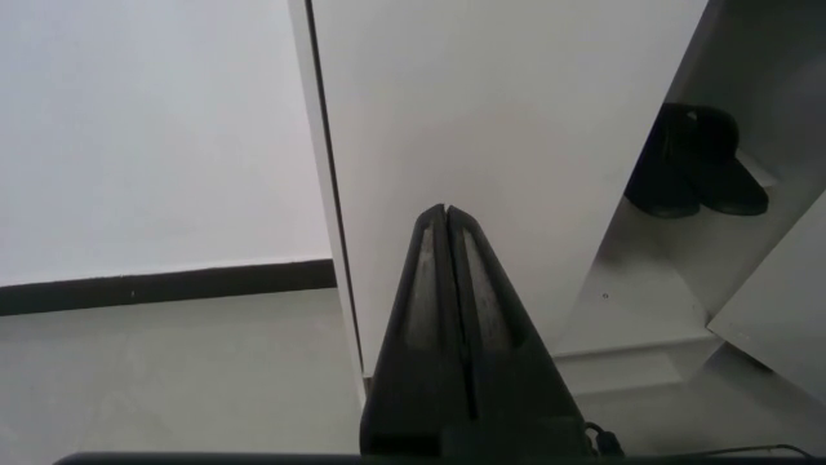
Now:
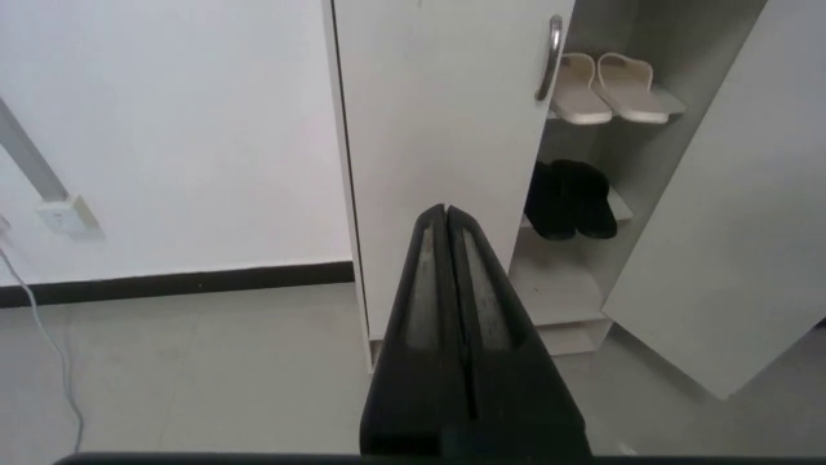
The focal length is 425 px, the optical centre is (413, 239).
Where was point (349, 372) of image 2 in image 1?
[334, 418]
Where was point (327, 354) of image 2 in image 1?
[303, 391]
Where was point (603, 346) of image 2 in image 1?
[697, 376]
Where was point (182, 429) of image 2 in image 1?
out of view
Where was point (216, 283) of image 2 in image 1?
[154, 290]
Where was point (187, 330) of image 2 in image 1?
[110, 356]
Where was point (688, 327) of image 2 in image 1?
out of view
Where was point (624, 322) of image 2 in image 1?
[750, 346]
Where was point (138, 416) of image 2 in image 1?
out of view
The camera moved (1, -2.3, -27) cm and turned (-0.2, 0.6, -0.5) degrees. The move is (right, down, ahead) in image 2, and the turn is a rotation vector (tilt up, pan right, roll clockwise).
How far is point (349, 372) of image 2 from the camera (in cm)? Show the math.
Match in image 1: (334, 418)
Lens distortion: small
With the camera's turn undone = (334, 418) rotated by (0.2, -0.6, 0.5) degrees = (328, 416)
Parallax in y = 416 - 372 = 44 px
Pixels from centre = 416 - 239 = 177 px
Depth = (focal length * move down - pixels from centre * move ahead) / parallax = (425 * (-2.3) - 177 * (-27)) / 44 = (-977.5 - (-4779)) / 44 = 3801.5 / 44 = 86.4 cm
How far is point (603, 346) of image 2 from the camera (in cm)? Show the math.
Match in image 1: (697, 376)
Lens distortion: small
With the camera's turn undone = (697, 376) rotated by (0.2, -0.6, 0.5) degrees = (689, 376)
Parallax in x = 689 - 603 = 86 px
Pixels from centre = 689 - 413 = 276 px
Depth = (focal length * move right - pixels from centre * move ahead) / parallax = (425 * 1 - 276 * (-27)) / 86 = (425 - (-7452)) / 86 = 7877 / 86 = 91.6 cm
